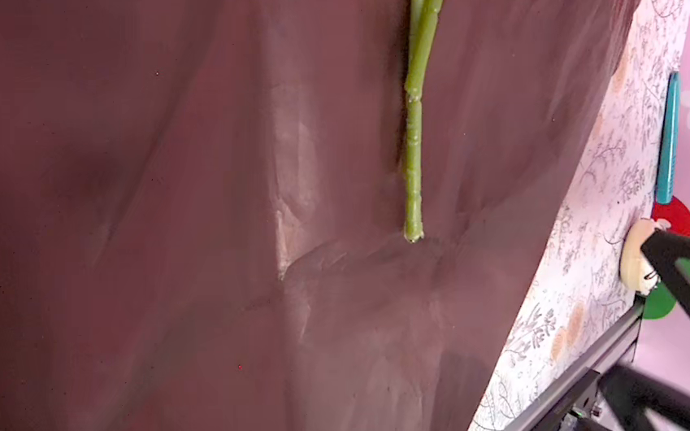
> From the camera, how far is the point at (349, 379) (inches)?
9.0in
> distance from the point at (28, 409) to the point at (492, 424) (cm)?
30.9cm
